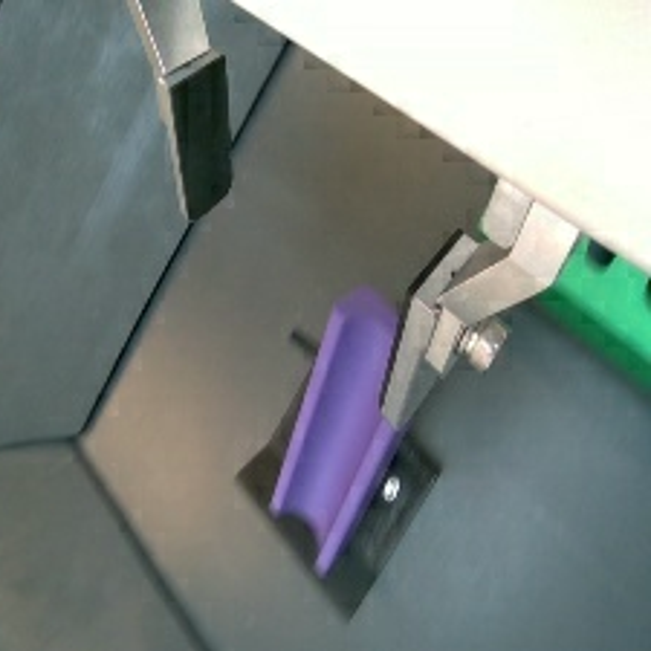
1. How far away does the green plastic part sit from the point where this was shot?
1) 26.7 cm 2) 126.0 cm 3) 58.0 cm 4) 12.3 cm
1
